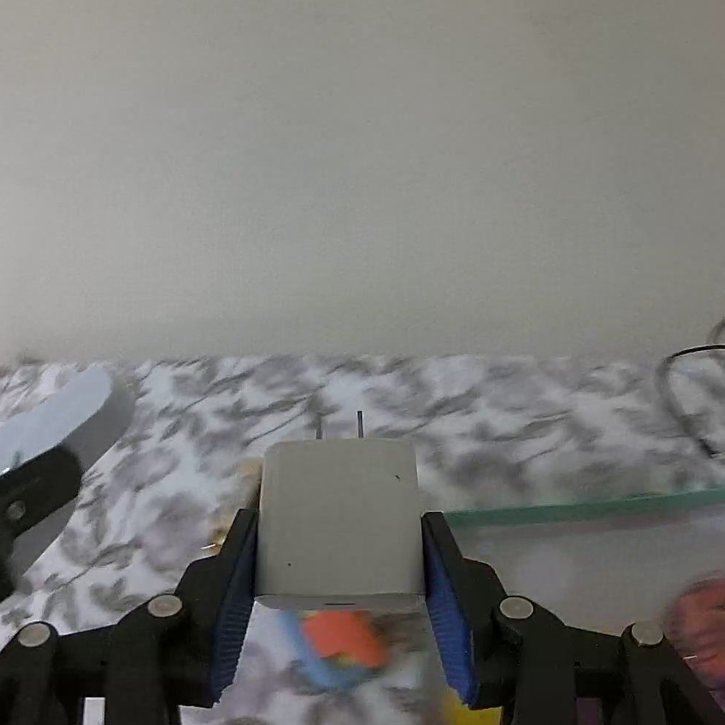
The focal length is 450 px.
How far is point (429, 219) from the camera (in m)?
0.361
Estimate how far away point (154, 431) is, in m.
0.395
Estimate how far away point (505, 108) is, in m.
0.281
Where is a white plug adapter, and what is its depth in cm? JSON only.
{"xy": [338, 524], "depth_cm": 10.4}
